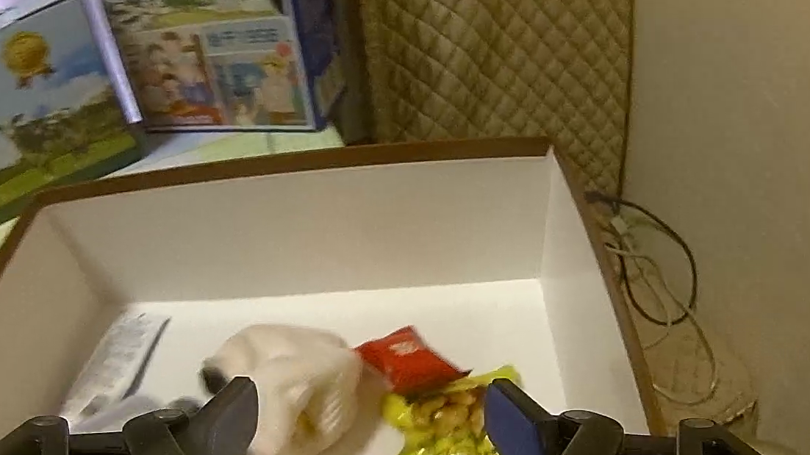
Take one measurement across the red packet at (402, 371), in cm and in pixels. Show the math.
Actual span ≈ 3.3 cm
Endpoints: (390, 388), (425, 343)
Span in pixels = sqrt((425 - 390)^2 + (388 - 343)^2) = 57 px
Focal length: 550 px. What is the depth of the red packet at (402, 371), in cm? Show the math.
Depth = focal length * actual span / span in pixels = 550 * 3.3 / 57 = 31.8 cm
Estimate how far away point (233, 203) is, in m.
0.334
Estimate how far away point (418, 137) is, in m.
0.667
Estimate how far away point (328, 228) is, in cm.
34.7
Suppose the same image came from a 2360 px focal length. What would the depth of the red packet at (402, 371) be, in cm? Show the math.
Depth = focal length * actual span / span in pixels = 2360 * 3.3 / 57 = 136.6 cm
